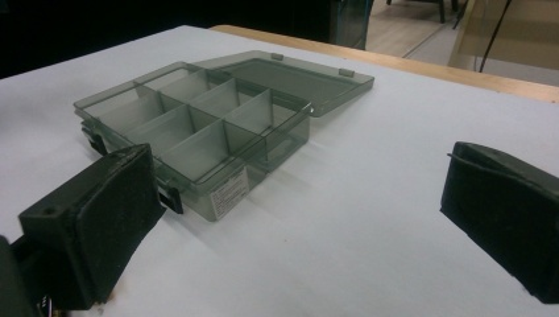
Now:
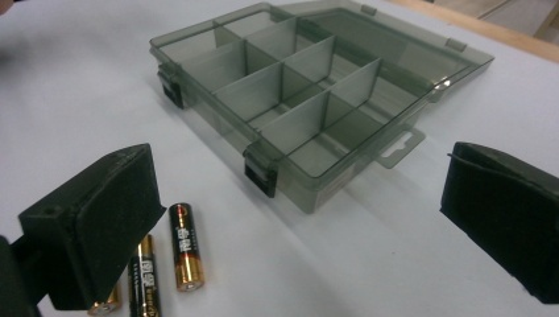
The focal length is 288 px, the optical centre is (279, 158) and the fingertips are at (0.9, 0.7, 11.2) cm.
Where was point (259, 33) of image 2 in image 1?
[170, 85]
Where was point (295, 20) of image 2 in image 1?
[205, 71]
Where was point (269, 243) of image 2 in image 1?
[177, 252]
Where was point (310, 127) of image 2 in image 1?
[216, 152]
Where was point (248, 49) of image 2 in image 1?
[163, 99]
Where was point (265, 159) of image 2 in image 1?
[166, 179]
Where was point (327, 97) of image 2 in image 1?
[223, 124]
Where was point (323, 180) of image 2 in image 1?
[209, 185]
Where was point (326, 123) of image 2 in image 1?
[231, 148]
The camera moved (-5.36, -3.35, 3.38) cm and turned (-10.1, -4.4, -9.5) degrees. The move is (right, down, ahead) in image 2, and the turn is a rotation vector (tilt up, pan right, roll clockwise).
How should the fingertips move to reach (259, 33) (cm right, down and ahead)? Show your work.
Same point in image 1: (170, 85)
Lens distortion: small
With the camera's turn undone = (170, 85) rotated by (10.1, 4.4, 9.5) degrees = (206, 14)
Disparity in x = 206 − 259 = -53 px
Pixels from centre = 206 − 279 = -73 px
Depth = (focal length × move right − pixels from centre × move ahead) / disparity = (288 × (-5.36) − (-73) × 3.38) / (-53) = (-1543.68 − (-246.74)) / (-53) = -1296.94 / (-53) = 24.5 cm
Right of the camera = (x − centre x) × depth / focal length = (259 − 279) × 24.5 / 288 = -1.7 cm
Down from the camera = (y − centre y) × depth / focal length = (33 − 158) × 24.5 / 288 = -10.6 cm
Offset = (right, down, depth) − fingertips = (-1.7, -10.6, 24.5) − (0.9, 0.7, 11.2) = (-2.6, -11.3, 13.3) cm
Between the fingers? no
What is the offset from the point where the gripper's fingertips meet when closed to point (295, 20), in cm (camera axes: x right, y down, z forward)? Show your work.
Same point in image 1: (205, 71)
Lens distortion: small
With the camera's turn undone = (205, 71) rotated by (10.1, 4.4, 9.5) degrees = (244, 4)
Disparity in x = 244 − 295 = -51 px
Pixels from centre = 244 − 279 = -35 px
Depth = (focal length × move right − pixels from centre × move ahead) / disparity = (288 × (-5.36) − (-35) × 3.38) / (-51) = (-1543.68 − (-118.3)) / (-51) = -1425.38 / (-51) = 27.9 cm
Right of the camera ≈ 1.7 cm
Down from the camera ≈ -13.4 cm
Offset = (right, down, depth) − fingertips = (1.7, -13.4, 27.9) − (0.9, 0.7, 11.2) = (0.8, -14.1, 16.7) cm
Between the fingers? no
